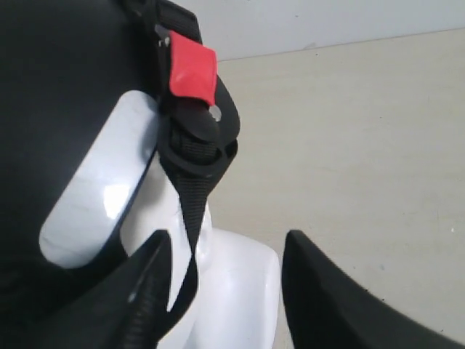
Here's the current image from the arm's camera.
The distance separating the red buckle at <192, 76> from the fingertips is 0.075 m.
